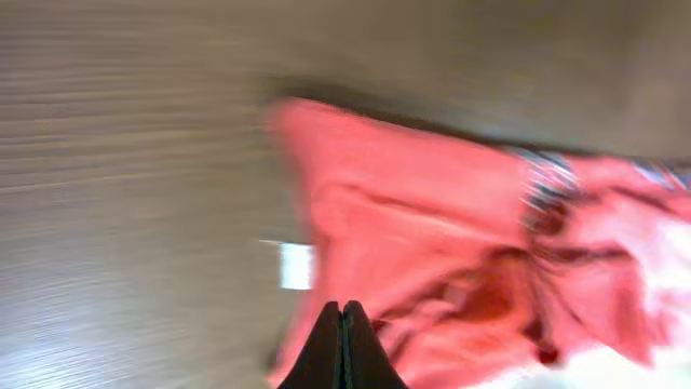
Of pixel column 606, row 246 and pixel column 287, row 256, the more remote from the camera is pixel column 606, row 246.
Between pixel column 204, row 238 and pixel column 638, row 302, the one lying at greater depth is pixel column 638, row 302.
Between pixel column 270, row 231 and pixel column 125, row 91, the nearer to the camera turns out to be pixel column 125, row 91.
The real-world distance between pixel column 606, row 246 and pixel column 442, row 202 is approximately 14.8 centimetres.
